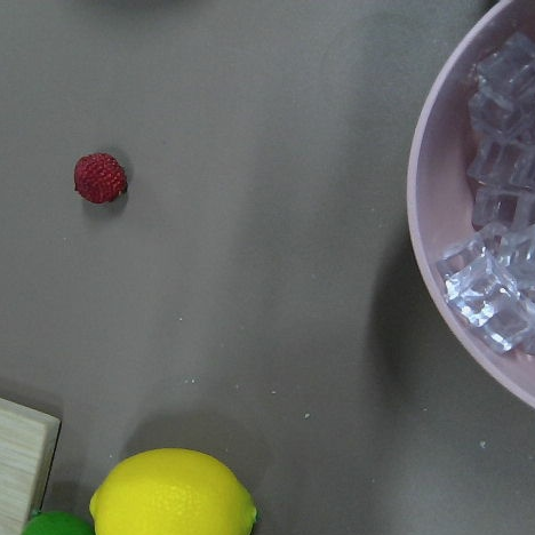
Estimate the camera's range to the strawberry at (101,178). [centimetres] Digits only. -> 32.3
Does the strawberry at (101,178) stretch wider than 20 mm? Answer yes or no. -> yes
